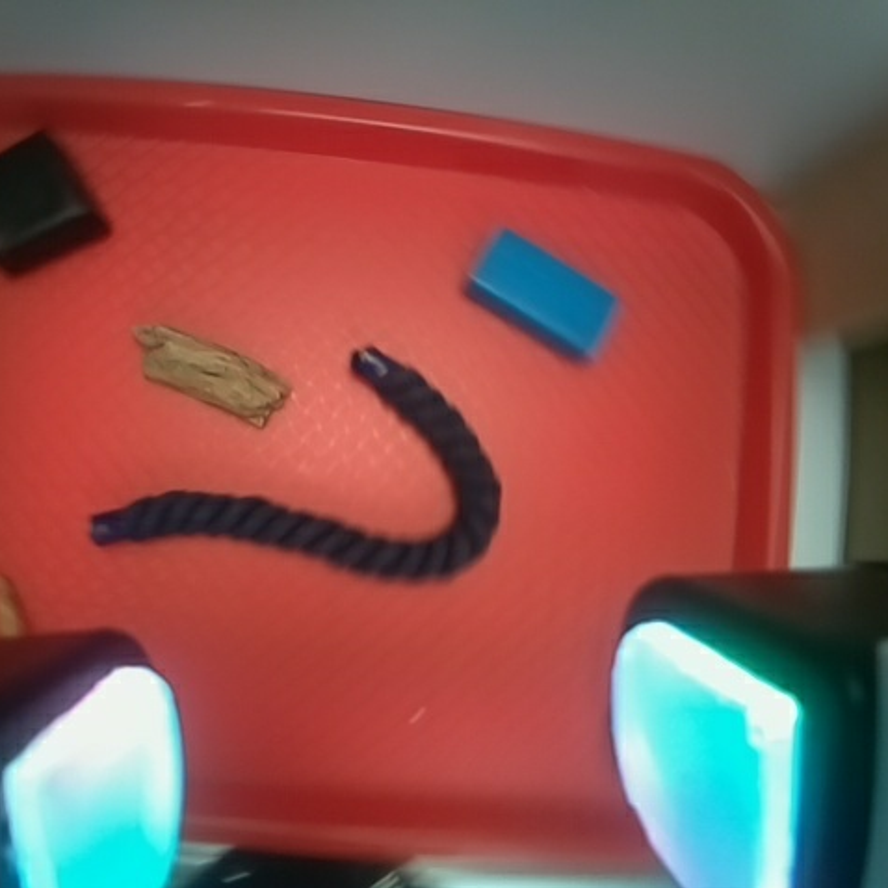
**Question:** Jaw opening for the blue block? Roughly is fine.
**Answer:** 3 cm.

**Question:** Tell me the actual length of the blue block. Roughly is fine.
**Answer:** 6 cm.

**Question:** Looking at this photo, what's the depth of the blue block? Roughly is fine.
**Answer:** 26 cm.

